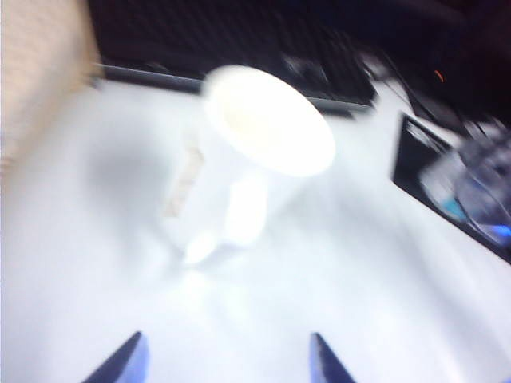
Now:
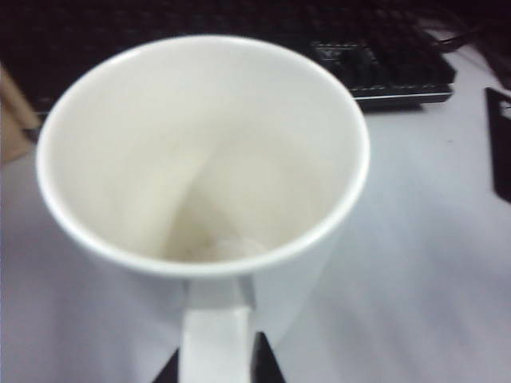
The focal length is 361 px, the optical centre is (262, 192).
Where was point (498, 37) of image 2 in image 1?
[416, 77]
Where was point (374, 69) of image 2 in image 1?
[323, 82]
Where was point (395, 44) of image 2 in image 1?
[339, 67]
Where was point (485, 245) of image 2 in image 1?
[377, 204]
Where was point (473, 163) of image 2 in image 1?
[379, 157]
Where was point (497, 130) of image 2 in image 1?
[401, 140]
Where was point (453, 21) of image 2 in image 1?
[386, 60]
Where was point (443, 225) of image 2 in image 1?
[353, 188]
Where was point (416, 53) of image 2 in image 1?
[352, 76]
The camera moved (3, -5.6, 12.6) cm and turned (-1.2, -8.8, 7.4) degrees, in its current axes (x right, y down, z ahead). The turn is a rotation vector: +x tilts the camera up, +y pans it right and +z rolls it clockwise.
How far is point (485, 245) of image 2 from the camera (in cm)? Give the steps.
In image 1: (377, 204)
Lens distortion: small
Corrected for the turn = (377, 204) rotated by (1.2, 8.8, -7.4) degrees = (442, 177)
Parallax in y = 177 - 245 = -68 px
Pixels from centre = 177 - 192 = -15 px
Depth = (focal length · move down - pixels from centre · move ahead) / parallax = (361 · (-5.6) - (-15) · 12.6) / (-68) = (-2021.6 - (-189)) / (-68) = -1832.6 / (-68) = 26.9 cm
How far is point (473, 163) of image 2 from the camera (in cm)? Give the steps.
In image 1: (379, 157)
Lens distortion: small
Corrected for the turn = (379, 157) rotated by (1.2, 8.8, -7.4) degrees = (438, 127)
Parallax in y = 127 - 163 = -36 px
Pixels from centre = 127 - 192 = -65 px
Depth = (focal length · move down - pixels from centre · move ahead) / parallax = (361 · (-5.6) - (-65) · 12.6) / (-36) = (-2021.6 - (-819)) / (-36) = -1202.6 / (-36) = 33.4 cm
